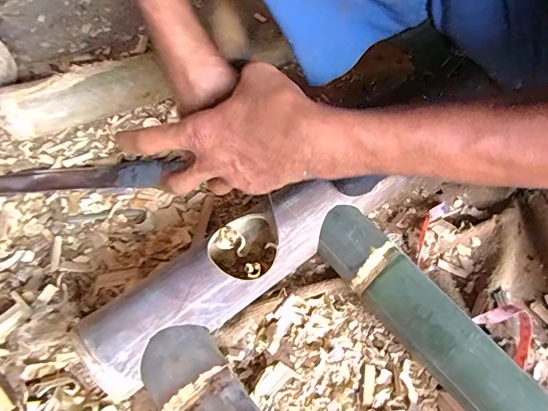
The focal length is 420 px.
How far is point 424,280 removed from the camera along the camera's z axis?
1.277 feet

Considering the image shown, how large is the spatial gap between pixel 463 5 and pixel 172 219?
37.4 cm

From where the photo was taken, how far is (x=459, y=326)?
36.5 centimetres

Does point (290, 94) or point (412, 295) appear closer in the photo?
point (290, 94)

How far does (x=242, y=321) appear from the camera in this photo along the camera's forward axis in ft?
1.400

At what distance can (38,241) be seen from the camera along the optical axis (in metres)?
0.494

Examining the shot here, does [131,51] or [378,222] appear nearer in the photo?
[378,222]

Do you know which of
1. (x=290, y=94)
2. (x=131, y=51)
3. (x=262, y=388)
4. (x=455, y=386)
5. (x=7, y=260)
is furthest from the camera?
(x=131, y=51)

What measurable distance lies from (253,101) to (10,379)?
1.125ft

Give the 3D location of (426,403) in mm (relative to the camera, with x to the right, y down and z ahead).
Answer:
(150, 194, 395)

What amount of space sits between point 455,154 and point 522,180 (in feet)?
0.160

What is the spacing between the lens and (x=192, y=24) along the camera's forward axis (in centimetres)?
33.5

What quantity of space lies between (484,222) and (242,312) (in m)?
0.304

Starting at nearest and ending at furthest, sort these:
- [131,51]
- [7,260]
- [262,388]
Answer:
1. [262,388]
2. [7,260]
3. [131,51]

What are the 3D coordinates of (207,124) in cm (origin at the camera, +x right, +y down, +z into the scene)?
(-4.9, -6.1, 31.9)

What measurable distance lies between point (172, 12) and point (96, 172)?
271 mm

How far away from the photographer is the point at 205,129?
32.0 cm

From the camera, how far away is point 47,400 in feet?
1.312

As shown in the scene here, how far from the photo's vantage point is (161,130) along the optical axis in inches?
13.30

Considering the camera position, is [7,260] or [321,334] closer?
[321,334]

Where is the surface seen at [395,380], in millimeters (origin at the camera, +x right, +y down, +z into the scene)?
(121, 174, 404)

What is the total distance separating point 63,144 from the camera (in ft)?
1.859

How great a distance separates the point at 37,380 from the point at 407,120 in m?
0.409
